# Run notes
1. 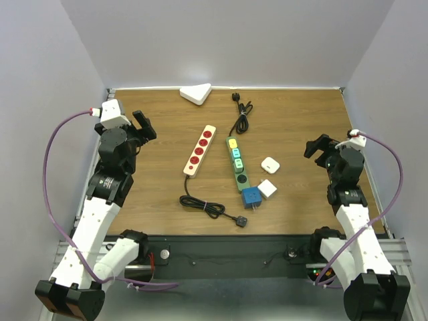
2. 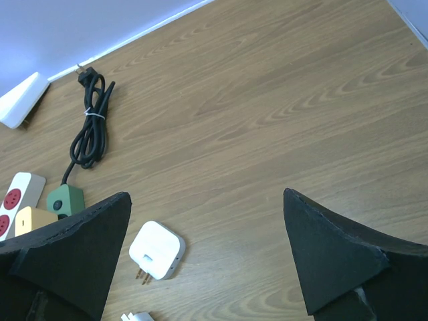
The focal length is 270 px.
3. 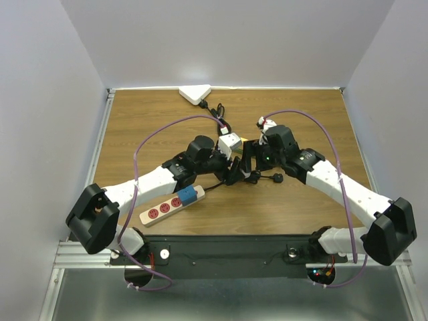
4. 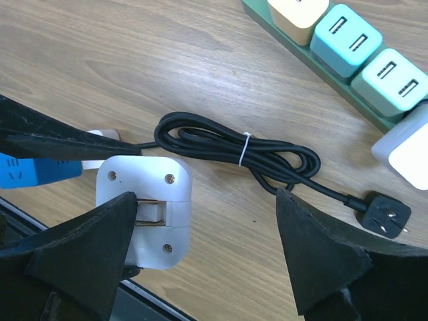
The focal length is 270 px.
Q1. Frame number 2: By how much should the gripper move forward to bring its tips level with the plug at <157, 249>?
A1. Projected onto the approach axis, the distance from the fingertips to the plug at <157, 249> comes to 2 inches.

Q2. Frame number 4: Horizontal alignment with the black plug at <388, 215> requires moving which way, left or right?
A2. To center on the black plug at <388, 215>, the arm must translate right.

